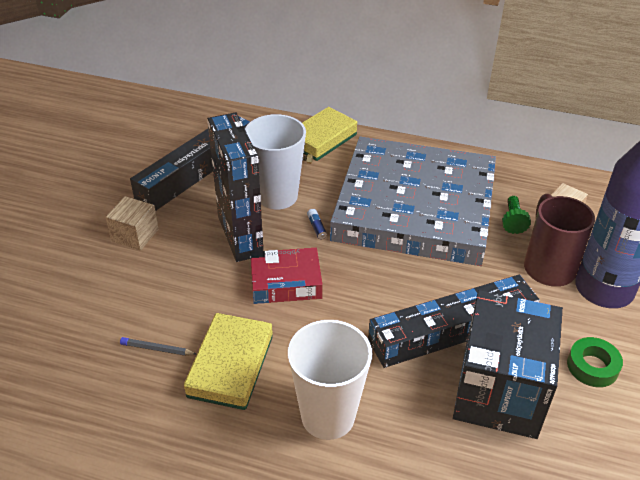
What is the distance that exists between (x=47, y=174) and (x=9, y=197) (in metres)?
0.07

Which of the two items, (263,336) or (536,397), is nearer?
(536,397)

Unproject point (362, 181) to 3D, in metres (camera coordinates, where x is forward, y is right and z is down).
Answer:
(1.093, 0.060, -0.083)

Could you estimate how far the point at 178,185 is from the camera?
3.654 feet

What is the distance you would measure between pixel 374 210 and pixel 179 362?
33.5 cm

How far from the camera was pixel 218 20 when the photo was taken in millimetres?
3217

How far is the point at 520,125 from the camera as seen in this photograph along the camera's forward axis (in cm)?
268.7

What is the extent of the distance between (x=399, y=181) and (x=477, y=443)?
406 millimetres

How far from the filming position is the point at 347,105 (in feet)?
9.08

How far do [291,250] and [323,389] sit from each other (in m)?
0.29

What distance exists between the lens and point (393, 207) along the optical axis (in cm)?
105.3

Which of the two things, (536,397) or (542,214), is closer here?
(536,397)

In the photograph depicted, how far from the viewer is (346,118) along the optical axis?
4.013ft

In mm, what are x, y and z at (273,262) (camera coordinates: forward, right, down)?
(988, -60, 29)

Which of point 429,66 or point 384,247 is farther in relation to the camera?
point 429,66

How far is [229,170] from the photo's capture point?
919 mm

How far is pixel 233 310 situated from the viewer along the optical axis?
965 mm
